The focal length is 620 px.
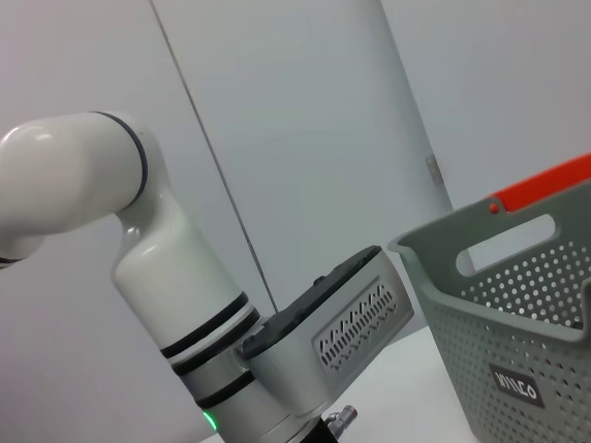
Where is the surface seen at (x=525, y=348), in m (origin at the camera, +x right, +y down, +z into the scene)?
(0.142, 0.078, 0.385)

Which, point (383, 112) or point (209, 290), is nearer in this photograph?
point (209, 290)

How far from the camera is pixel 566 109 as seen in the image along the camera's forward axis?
645 millimetres

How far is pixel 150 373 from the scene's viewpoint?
0.852 meters

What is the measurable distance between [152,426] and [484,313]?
0.590 meters

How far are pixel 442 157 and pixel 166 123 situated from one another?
386 millimetres

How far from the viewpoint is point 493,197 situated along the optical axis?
0.607 metres

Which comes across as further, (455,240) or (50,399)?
(50,399)

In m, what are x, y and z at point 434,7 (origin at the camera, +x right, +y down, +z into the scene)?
(0.174, -0.267, 0.786)

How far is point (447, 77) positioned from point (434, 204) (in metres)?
0.201

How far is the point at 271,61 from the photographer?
0.863 metres

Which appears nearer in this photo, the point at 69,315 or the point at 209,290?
the point at 209,290

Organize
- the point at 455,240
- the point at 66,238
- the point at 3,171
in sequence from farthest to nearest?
the point at 66,238, the point at 455,240, the point at 3,171

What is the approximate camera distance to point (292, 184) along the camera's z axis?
88.6 cm

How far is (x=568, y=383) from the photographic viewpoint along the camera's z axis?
35.6 cm

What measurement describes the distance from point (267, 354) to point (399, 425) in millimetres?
351

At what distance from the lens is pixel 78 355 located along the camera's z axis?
82.9 centimetres

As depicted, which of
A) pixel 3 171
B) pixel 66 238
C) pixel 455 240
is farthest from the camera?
pixel 66 238

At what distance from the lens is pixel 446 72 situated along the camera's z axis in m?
0.812

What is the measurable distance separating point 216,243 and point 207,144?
0.448 feet

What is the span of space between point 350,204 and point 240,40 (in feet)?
0.902

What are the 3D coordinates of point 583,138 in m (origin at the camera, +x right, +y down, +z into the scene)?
(0.293, -0.084, 0.638)

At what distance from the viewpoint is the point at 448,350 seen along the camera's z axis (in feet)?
1.692
